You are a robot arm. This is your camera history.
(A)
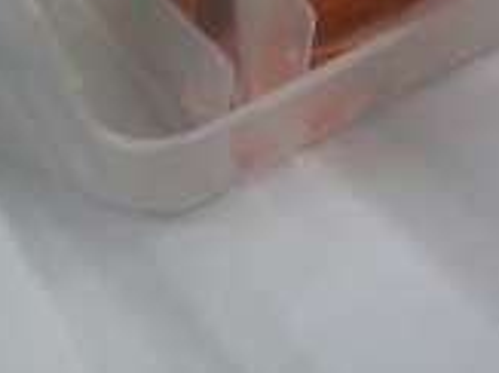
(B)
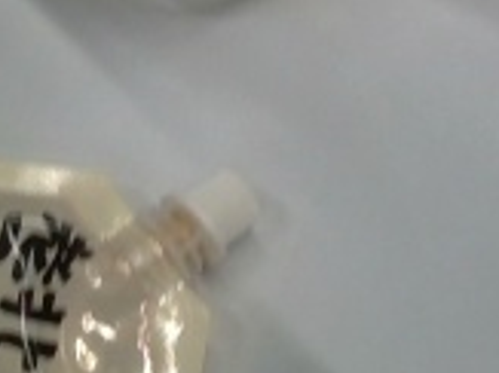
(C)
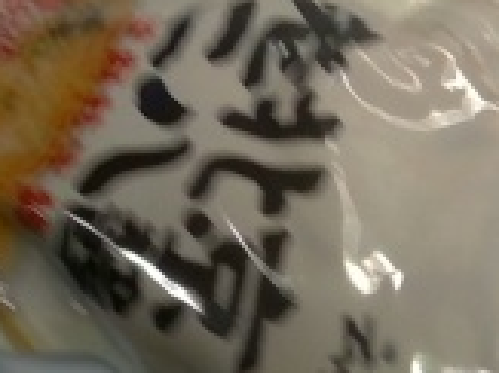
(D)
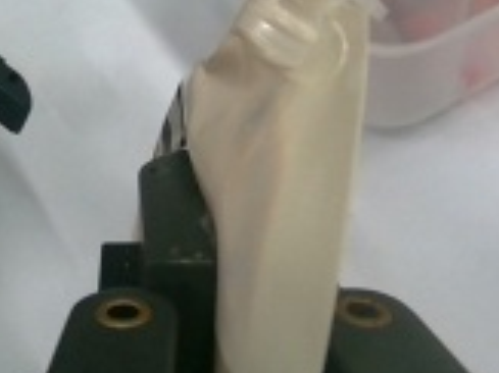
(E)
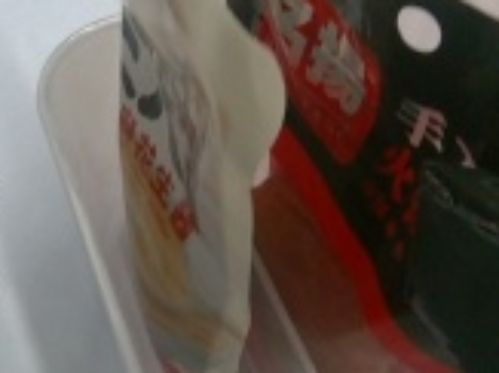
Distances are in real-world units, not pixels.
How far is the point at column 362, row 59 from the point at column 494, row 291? About 5.8 centimetres.
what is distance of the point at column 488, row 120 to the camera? I'd estimate 9.4 centimetres.
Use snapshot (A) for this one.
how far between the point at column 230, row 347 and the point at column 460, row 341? approx 6.3 centimetres
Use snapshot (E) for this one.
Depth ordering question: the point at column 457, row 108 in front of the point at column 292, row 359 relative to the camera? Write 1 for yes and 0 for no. 1
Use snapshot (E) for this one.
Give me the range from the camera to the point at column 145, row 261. Depth: 16.3 centimetres.
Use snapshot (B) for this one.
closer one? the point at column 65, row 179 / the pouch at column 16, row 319 The nearer one is the pouch at column 16, row 319.
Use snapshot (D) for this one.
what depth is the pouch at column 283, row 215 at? The depth is 7.0 centimetres.
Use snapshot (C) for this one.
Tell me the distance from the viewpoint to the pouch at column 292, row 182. 9.8 centimetres or so.
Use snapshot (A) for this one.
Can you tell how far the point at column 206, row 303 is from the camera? Around 19.6 centimetres.
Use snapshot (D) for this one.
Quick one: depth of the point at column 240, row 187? I'd estimate 7.8 centimetres.
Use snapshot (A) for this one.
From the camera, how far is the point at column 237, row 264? Close to 20.3 centimetres.
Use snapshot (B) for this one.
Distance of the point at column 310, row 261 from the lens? Roughly 17.7 centimetres.
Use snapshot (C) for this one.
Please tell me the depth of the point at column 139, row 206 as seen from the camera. Close to 10.1 centimetres.
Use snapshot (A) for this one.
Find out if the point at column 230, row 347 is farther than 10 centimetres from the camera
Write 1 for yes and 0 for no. 1
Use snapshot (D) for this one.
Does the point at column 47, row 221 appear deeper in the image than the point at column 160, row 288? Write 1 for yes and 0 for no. 1
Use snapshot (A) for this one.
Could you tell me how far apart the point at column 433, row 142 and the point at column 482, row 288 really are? 5.2 centimetres or so.
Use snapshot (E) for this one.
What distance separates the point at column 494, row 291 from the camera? Roughly 8.5 centimetres.
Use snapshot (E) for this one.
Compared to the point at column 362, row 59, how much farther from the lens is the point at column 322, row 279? 2.8 centimetres farther.
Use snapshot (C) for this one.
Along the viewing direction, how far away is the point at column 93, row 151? Close to 9.1 centimetres.
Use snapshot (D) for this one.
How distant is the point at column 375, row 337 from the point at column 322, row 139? That's roughly 2.1 centimetres.
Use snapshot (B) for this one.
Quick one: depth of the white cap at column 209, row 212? 16.6 centimetres or so.
